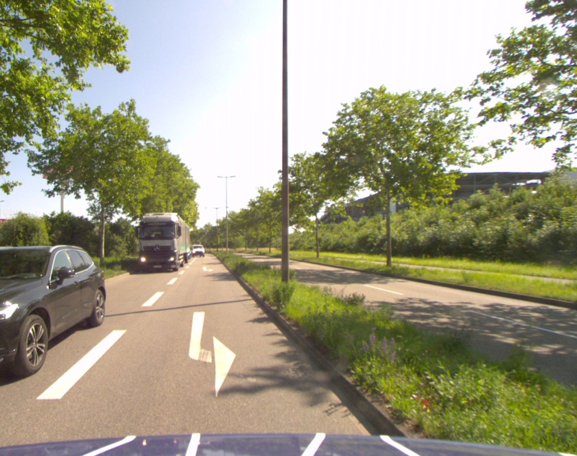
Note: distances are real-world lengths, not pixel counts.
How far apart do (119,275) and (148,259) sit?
3.48 metres

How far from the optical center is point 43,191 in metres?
18.8

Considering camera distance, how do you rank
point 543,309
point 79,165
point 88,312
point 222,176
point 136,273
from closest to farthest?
point 88,312 → point 543,309 → point 79,165 → point 136,273 → point 222,176

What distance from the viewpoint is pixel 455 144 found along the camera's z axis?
78.6 feet

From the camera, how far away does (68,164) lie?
1745 cm

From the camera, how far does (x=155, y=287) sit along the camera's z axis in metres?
14.5

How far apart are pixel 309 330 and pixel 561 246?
27497mm

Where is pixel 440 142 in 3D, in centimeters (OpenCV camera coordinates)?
(814, -481, 2437)

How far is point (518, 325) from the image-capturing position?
9.36 meters

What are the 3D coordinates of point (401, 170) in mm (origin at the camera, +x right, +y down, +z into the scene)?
(5483, -2895, 21618)

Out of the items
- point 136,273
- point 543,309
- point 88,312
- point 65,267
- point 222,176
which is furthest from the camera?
point 222,176

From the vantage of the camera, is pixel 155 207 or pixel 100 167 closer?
pixel 100 167

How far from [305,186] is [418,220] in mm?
17076

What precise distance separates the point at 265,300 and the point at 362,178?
20.5 meters

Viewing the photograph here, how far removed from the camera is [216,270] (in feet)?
79.7

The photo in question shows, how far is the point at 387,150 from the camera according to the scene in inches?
947

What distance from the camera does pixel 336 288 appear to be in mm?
15231

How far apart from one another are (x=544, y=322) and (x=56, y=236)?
31.3 m

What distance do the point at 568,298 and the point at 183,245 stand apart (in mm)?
21111

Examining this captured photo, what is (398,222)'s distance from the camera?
57827mm

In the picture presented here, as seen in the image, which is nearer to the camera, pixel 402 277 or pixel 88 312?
pixel 88 312

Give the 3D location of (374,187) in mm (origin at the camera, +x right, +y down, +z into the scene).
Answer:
(5166, -2596, 26723)
